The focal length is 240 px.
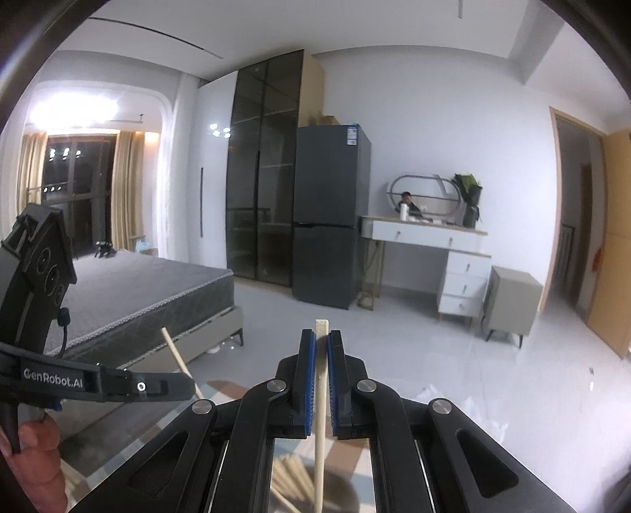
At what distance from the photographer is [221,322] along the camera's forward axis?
3.720 feet

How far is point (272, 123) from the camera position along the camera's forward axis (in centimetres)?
181.2

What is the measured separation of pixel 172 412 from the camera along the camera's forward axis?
1.392 feet

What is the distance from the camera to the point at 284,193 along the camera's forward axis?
1.930 m

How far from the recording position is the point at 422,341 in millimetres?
1444

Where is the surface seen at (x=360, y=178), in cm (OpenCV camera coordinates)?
(29.1, -71.1, 169.2)

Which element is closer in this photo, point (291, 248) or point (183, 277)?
point (183, 277)

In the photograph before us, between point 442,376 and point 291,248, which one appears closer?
point 442,376

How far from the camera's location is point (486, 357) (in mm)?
1222

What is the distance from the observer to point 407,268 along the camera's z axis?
215.3 cm

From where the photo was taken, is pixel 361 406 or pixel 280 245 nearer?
pixel 361 406

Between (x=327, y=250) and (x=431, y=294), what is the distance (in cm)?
110.1

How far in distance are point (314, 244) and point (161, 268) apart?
1102 millimetres

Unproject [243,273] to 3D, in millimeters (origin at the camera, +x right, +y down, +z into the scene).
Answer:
(-768, -11, 2314)

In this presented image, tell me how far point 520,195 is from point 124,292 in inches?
111.70

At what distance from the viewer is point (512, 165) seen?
1468 millimetres

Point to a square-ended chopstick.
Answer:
(320, 395)

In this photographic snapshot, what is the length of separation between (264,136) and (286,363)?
7.316 ft
